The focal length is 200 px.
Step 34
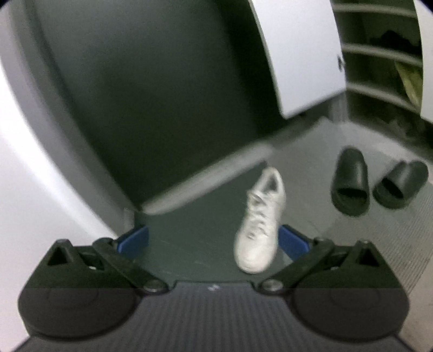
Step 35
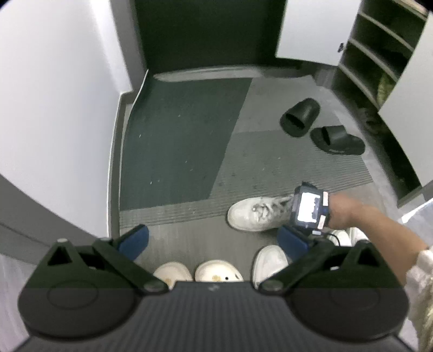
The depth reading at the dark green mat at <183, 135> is 74.0 cm.
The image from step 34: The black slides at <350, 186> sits 47.1 cm from the camera.
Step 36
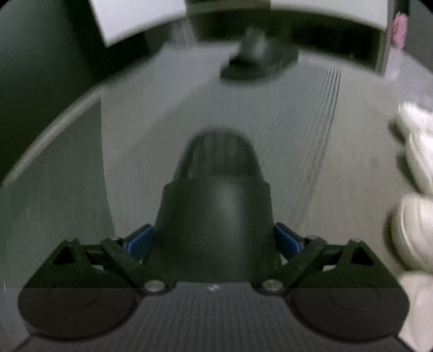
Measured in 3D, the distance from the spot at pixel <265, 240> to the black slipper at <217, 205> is 3.6 cm.
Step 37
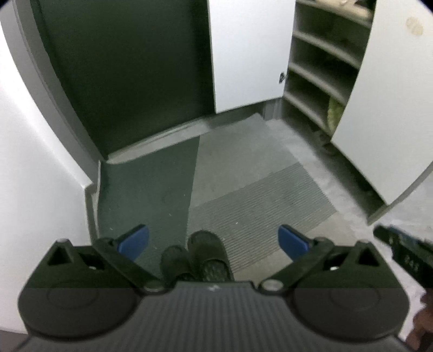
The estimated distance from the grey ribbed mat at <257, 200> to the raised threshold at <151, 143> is 60.0 cm.
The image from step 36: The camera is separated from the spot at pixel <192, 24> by 68.2 cm.
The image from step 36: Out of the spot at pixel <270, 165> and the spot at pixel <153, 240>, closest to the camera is the spot at pixel <153, 240>.
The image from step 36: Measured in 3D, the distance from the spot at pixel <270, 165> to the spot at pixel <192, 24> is 79.7 cm.
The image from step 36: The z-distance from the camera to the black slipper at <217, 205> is 11.2 cm.
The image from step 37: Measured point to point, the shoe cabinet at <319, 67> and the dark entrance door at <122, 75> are 90.8 cm apart.
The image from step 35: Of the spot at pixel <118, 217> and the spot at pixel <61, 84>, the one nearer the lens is the spot at pixel <61, 84>.
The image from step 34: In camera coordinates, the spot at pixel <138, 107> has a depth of 60.8 cm.
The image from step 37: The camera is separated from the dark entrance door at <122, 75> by 72.0 cm.
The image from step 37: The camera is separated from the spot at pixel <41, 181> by 48.3 cm.
